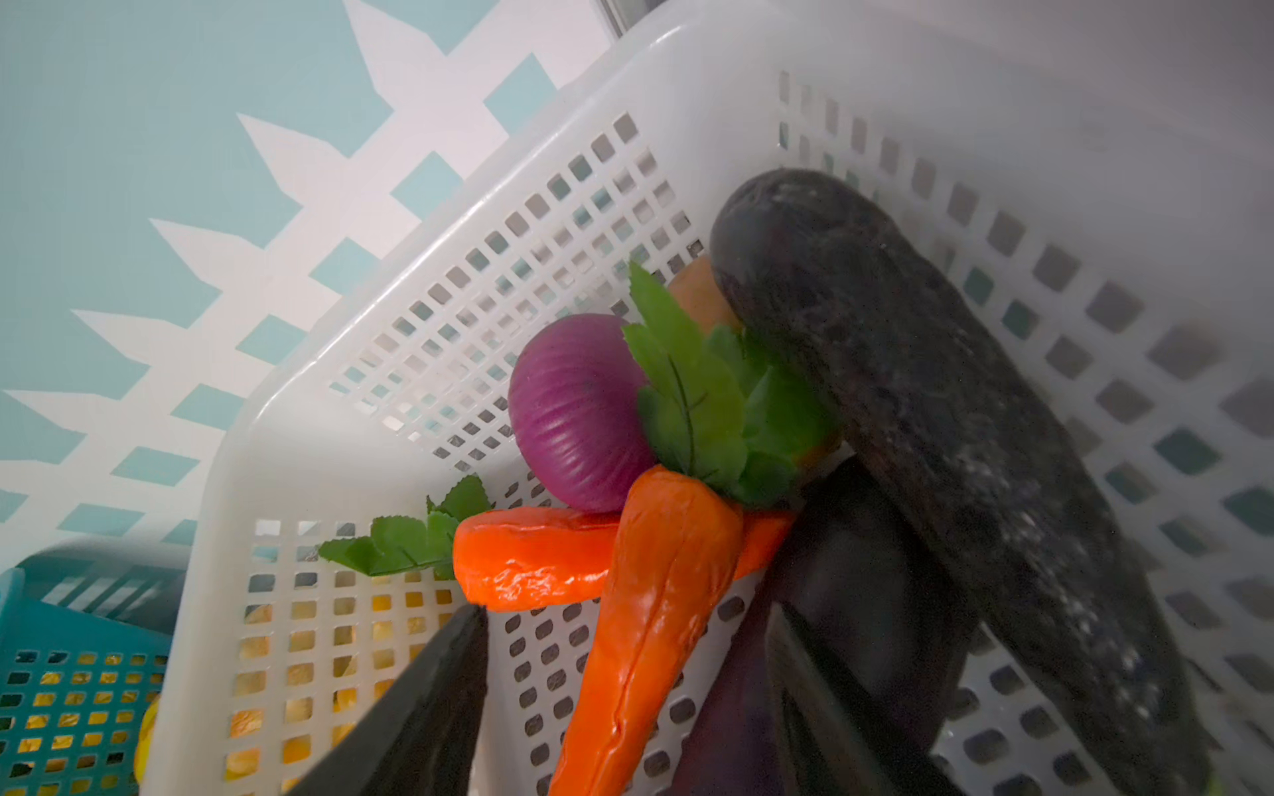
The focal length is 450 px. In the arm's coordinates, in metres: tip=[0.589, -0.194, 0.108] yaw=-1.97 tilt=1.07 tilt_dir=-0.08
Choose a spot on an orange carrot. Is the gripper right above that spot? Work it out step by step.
Orange carrot: at (662, 550)
Spot straight below the gripper: (671, 637)
Gap right in the image ≈ 0.002 m
Gap up in the image ≈ 0.019 m
Image right, in the arm's axes = (cos(yaw), sin(yaw)) = (cos(-1.97), sin(-1.97)) = (-0.389, -0.921)
Image up, in the arm's axes = (-sin(yaw), cos(yaw)) = (0.921, -0.389)
Move = gap right × image right + gap up × image up = 0.002 × (-0.389, -0.921) + 0.019 × (0.921, -0.389) = (0.017, -0.009) m
New position = tip + move = (0.589, -0.194) + (0.017, -0.009) = (0.606, -0.203) m
Distance to move = √(0.017² + (-0.009)²) = 0.019 m
Lined up (within 0.02 m)? 0.019 < 0.02, so yes
